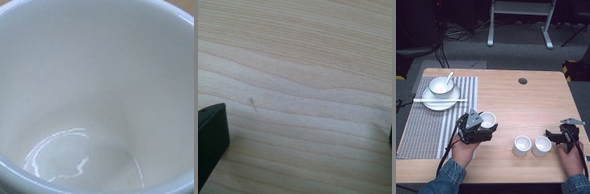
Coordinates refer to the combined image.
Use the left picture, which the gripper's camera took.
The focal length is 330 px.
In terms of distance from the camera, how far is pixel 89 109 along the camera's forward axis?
0.110 metres

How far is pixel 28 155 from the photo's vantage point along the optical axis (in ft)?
0.379

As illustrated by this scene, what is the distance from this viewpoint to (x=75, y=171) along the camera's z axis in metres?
0.113

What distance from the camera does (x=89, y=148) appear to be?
0.382ft

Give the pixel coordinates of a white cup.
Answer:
(97,119)

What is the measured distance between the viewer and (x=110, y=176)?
11.2 cm

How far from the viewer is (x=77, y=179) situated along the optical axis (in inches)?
4.39
